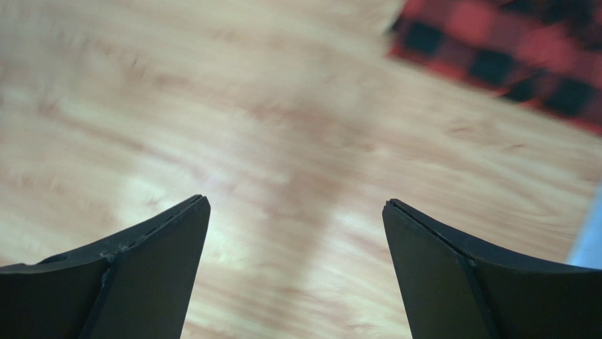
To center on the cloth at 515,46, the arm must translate right.
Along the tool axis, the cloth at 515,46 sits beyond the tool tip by 24 centimeters.
